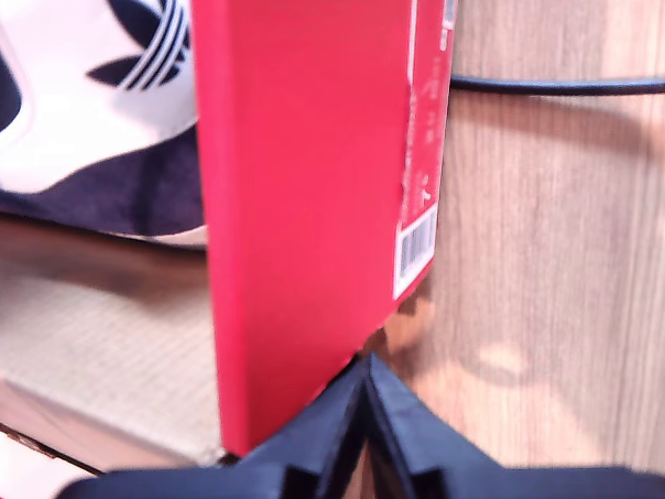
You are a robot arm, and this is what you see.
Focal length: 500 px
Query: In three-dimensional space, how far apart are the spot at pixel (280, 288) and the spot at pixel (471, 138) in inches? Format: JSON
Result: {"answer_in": 4.3}
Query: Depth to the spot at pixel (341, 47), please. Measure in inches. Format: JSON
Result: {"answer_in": 3.4}
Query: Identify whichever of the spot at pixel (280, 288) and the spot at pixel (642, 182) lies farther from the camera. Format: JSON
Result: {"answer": "spot at pixel (642, 182)"}
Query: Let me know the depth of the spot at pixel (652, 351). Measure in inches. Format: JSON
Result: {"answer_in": 6.3}
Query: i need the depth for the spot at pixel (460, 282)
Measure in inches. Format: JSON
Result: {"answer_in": 7.3}
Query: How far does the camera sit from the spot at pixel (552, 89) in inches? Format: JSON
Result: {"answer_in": 6.0}
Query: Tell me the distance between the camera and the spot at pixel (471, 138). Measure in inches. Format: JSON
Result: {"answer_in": 6.7}
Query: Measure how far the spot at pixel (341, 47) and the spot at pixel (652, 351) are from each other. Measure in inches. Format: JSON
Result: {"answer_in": 5.6}
